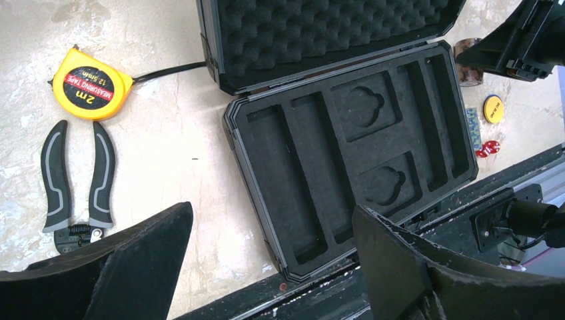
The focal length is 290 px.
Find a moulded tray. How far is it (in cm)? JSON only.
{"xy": [350, 139], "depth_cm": 35.0}
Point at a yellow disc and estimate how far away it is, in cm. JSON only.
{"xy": [493, 103], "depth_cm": 50.9}
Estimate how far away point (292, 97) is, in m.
0.313
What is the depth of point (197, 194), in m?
0.325
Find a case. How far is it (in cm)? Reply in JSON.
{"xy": [346, 123], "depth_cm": 35.6}
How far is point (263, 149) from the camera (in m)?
0.315
